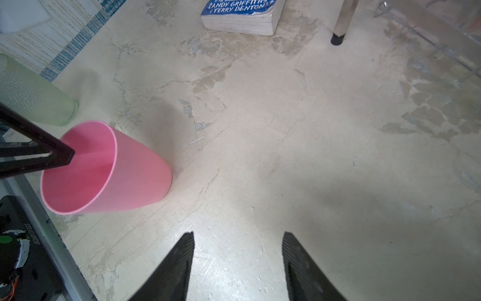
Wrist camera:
Question: How far are the gripper fingertips from the pink cup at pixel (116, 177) in cm? Tell me briefly.
Answer: roughly 12 cm

Question: Going 60 cm along the direction the fingers point: short of the book still? Reply YES or NO.
Answer: NO.

Question: Shift needed to aim at the book, excluding any forward motion in cm? Answer in a sentence.
Answer: Adjust 2 cm right and 14 cm up.

